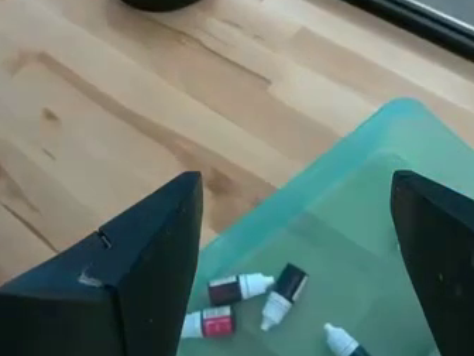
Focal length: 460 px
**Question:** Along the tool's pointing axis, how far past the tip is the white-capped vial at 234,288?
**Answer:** 178 mm

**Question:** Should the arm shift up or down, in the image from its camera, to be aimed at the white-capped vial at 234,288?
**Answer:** down

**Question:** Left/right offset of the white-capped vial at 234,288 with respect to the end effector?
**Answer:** left 32 mm

